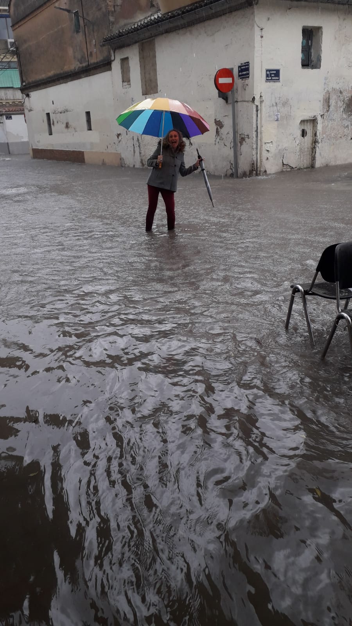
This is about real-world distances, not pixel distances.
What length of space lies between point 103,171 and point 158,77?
4231mm

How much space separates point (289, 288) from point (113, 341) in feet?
6.82

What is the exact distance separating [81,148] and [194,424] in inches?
977

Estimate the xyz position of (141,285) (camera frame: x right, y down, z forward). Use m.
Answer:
(-0.38, -0.30, 5.59)

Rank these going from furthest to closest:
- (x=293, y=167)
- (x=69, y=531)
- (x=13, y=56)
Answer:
(x=13, y=56) → (x=293, y=167) → (x=69, y=531)

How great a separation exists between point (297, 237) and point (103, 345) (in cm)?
431

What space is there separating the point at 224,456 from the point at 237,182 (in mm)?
12350

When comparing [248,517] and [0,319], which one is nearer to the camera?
[248,517]

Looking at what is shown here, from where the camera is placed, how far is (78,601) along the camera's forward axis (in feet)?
6.45

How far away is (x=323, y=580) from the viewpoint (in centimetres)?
200

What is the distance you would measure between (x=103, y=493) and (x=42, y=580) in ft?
1.66

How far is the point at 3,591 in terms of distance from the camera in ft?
6.65

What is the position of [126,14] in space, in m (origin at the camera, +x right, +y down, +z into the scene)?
(-1.98, -12.00, 20.34)

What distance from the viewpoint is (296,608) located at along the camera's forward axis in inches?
74.8

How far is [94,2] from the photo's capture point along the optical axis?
21359 millimetres

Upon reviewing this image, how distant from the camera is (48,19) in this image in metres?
26.1

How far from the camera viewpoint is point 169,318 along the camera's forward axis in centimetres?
459

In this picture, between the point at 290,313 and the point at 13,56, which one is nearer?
the point at 290,313

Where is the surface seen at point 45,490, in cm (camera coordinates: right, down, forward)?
(-65, 88, 253)

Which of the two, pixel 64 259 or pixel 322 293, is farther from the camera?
pixel 64 259

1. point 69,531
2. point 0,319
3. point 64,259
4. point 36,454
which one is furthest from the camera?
point 64,259

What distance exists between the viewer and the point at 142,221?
927 centimetres

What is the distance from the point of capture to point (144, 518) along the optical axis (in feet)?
7.60
